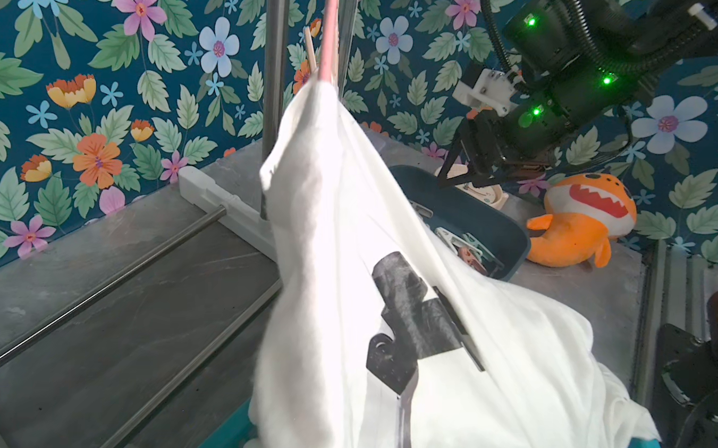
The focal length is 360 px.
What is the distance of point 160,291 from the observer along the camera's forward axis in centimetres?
43.5

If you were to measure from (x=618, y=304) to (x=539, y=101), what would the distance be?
1.260 ft

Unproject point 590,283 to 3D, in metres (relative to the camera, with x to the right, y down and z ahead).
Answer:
(0.359, 0.091, 0.620)

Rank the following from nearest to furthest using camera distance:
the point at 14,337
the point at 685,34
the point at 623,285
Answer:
1. the point at 685,34
2. the point at 14,337
3. the point at 623,285

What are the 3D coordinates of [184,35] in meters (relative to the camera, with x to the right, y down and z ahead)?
(-0.275, -0.277, 0.535)

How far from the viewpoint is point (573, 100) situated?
0.358 metres

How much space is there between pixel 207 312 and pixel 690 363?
1.935 feet

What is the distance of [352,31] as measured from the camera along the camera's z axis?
33.42 inches

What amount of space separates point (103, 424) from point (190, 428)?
8.6cm

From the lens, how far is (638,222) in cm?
74.5

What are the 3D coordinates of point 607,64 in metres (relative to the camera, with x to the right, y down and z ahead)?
(0.199, -0.121, 0.330)

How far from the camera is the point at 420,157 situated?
0.808 meters

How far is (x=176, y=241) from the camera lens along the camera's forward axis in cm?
48.7

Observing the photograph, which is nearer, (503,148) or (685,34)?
(685,34)

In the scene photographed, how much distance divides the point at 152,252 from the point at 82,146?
0.590 ft

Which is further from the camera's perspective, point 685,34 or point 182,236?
point 182,236

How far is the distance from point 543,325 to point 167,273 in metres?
0.442

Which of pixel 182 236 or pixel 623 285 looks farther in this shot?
pixel 623 285

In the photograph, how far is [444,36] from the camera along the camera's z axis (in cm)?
76.4

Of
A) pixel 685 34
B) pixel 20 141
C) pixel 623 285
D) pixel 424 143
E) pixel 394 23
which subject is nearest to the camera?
pixel 685 34

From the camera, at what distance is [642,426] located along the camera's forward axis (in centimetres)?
32.6

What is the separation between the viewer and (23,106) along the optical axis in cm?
38.9

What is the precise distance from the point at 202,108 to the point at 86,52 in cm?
20.3
